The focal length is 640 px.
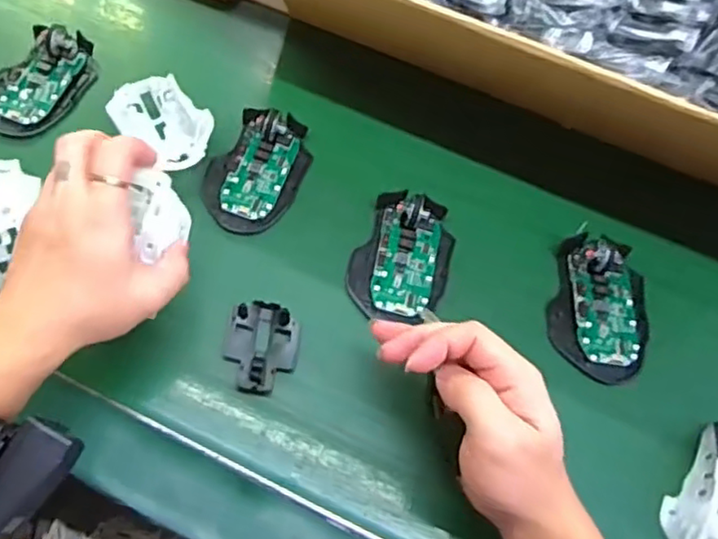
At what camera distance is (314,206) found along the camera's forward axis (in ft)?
1.732

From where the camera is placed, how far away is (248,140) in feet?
1.743

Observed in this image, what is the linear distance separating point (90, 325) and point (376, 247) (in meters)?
0.235

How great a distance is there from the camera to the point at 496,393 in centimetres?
37.9

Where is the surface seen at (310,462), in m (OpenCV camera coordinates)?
(-0.034, 0.132, 0.437)

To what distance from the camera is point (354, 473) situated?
44.2 cm

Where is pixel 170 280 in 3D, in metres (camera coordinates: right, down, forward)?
(-0.119, 0.007, 0.390)

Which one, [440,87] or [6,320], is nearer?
[6,320]

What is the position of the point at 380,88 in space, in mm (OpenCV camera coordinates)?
(17, -170, 611)

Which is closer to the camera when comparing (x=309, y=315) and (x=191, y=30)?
(x=309, y=315)

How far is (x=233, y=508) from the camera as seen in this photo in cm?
41.6

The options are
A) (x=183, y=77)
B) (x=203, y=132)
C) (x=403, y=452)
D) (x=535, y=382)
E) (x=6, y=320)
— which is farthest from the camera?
(x=183, y=77)

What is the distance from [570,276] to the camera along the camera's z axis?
1.727ft

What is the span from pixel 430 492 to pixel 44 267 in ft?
0.947

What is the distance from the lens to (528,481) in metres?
0.359

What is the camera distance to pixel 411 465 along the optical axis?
0.448 m

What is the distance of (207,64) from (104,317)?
31.1 cm

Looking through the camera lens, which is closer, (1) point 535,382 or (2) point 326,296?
(1) point 535,382

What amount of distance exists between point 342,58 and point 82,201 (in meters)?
0.324

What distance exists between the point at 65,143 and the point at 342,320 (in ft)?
0.754

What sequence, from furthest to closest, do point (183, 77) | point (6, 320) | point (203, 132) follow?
point (183, 77) > point (203, 132) > point (6, 320)

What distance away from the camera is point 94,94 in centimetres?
53.8

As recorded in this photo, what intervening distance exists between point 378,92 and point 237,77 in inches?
5.22
